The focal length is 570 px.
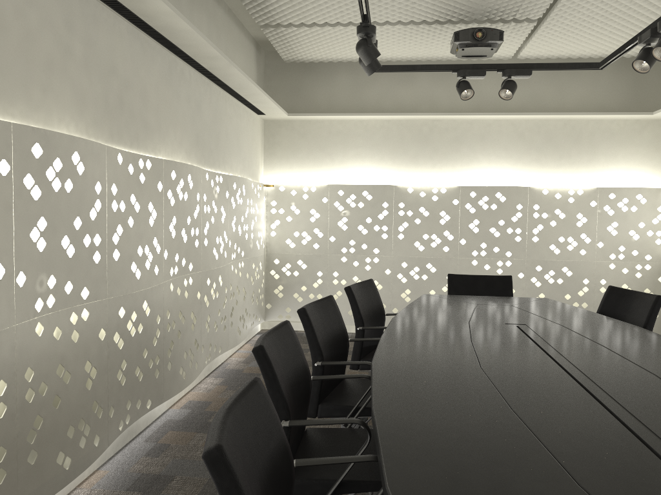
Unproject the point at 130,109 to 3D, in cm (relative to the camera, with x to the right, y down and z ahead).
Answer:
(-96, -66, 275)

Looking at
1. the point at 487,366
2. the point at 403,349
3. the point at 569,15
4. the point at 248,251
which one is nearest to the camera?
the point at 487,366

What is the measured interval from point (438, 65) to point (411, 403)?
2740mm

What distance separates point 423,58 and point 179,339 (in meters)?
3.23

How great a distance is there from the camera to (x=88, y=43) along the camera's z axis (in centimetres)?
237

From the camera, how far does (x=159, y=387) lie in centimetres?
302

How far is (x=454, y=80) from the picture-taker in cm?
525

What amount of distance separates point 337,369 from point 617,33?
338cm

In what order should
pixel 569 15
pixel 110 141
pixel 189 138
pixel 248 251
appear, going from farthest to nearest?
pixel 248 251
pixel 569 15
pixel 189 138
pixel 110 141

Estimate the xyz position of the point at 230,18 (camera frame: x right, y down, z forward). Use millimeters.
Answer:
(-757, -1730, 4316)

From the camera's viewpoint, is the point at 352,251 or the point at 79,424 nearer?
the point at 79,424

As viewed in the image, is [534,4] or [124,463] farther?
[534,4]

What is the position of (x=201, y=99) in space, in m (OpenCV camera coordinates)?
(-0.84, -0.97, 3.74)

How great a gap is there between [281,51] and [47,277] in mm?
3326

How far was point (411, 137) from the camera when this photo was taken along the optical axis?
5.32m

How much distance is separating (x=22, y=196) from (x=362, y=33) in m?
1.73

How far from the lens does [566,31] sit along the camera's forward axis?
4.17 metres

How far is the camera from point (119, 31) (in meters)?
2.62

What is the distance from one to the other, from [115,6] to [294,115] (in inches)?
109

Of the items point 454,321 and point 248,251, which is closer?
point 454,321

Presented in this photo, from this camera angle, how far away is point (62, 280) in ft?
7.03

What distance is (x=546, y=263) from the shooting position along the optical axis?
5097mm

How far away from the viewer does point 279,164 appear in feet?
18.0
